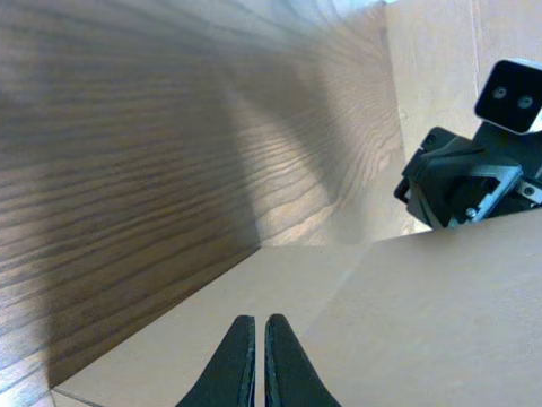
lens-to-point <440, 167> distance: 22.2 centimeters.
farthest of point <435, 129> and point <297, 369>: Point <435, 129>.
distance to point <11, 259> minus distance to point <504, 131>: -11.3 centimeters.
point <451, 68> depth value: 81.1 centimeters.
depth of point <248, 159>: 32.2 centimeters.
